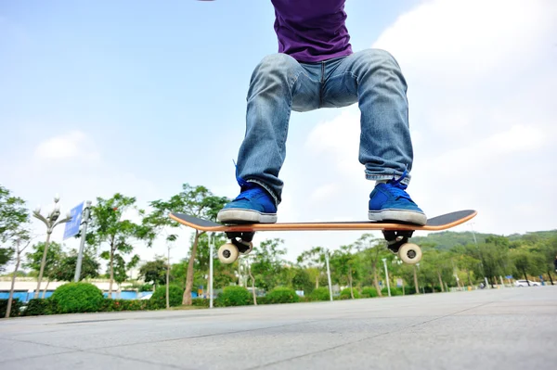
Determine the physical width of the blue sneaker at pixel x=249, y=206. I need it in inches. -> Roughly 4 inches.
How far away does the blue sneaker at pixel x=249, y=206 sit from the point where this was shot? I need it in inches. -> Roughly 36 inches.
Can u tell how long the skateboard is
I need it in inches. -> Roughly 32 inches.
